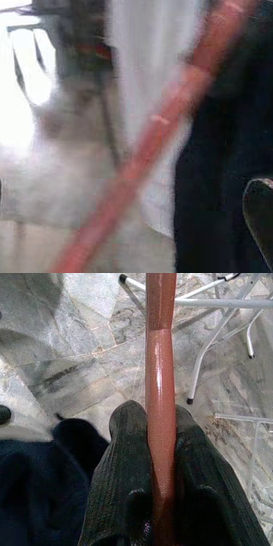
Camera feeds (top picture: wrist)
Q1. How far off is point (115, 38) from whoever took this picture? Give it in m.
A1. 0.830 m.

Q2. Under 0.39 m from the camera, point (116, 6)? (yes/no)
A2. No.

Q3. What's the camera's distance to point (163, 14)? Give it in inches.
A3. 28.8 in.

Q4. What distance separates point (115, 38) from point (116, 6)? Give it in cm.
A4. 6.3 cm.

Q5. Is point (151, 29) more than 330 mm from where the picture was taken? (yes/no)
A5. Yes.

